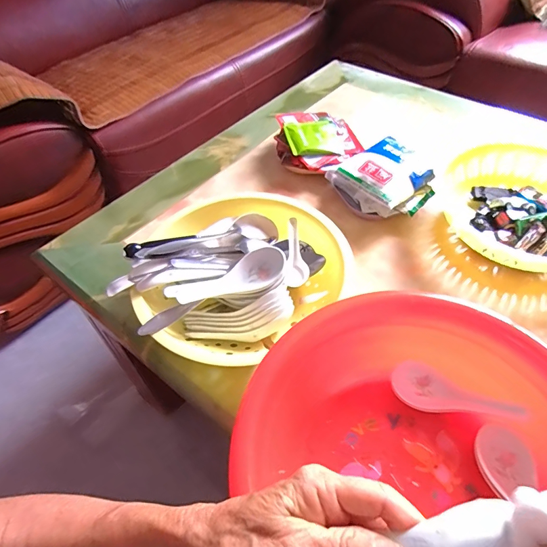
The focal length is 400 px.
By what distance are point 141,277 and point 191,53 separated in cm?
98.2

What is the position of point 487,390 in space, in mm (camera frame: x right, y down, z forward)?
(206, 113, 385)

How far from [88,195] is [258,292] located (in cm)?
73.0

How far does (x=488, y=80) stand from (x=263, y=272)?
111.6 centimetres

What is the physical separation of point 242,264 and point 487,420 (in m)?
0.295

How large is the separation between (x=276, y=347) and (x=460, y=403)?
19.5 centimetres

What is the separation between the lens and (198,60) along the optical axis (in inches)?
45.12

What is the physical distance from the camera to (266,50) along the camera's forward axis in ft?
4.142

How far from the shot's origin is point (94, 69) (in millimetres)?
1162

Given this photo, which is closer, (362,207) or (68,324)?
(362,207)

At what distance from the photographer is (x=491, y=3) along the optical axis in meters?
1.217

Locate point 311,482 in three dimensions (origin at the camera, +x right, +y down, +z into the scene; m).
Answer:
(0.021, 0.118, 0.225)

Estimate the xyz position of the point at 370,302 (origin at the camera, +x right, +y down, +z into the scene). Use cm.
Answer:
(9.6, 2.8, 39.4)

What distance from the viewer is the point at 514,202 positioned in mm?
568

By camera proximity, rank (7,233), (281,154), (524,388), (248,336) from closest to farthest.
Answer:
(524,388)
(248,336)
(281,154)
(7,233)

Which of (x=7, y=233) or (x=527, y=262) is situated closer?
(x=527, y=262)

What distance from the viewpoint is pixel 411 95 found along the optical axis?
82.8cm

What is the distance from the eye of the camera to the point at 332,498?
220mm

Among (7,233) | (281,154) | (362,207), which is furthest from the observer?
(7,233)

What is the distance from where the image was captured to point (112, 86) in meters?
1.049

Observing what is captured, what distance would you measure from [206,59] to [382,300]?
1.039 meters

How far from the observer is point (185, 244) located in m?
0.473

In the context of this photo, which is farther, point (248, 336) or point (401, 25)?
point (401, 25)
